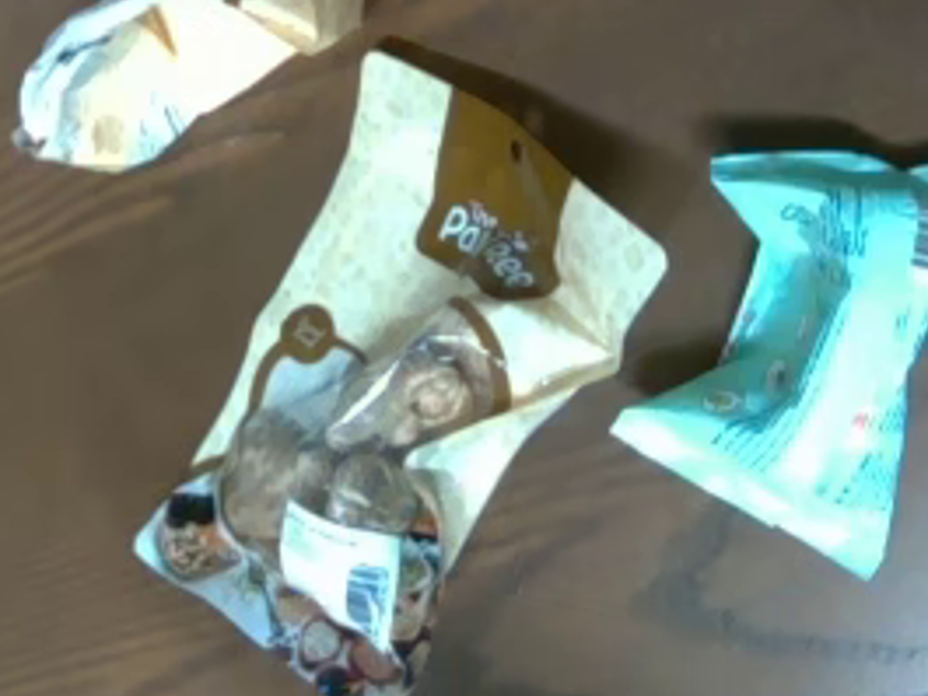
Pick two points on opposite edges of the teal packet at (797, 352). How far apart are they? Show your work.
Actual size ≈ 11.3 cm
Edges: (741, 510), (868, 158)
Size in pixels = √((868 − 741)² + (510 − 158)²) = 374 px
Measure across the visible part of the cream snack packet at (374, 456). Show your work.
Actual size ≈ 20.5 cm
Edges: (279, 654), (528, 138)
Size in pixels = √((528 − 279)² + (654 − 138)²) = 573 px
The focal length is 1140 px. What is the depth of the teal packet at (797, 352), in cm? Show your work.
Depth = focal length × actual size / size in pixels = 1140 × 11.3 / 374 = 34.4 cm
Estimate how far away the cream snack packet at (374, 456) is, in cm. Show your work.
Depth = focal length × actual size / size in pixels = 1140 × 20.5 / 573 = 40.8 cm
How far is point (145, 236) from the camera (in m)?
0.50
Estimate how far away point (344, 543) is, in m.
0.39
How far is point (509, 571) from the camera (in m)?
0.41
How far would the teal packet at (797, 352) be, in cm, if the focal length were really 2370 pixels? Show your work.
Depth = focal length × actual size / size in pixels = 2370 × 11.3 / 374 = 71.6 cm
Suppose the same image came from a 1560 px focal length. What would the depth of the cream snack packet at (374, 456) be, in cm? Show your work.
Depth = focal length × actual size / size in pixels = 1560 × 20.5 / 573 = 55.8 cm
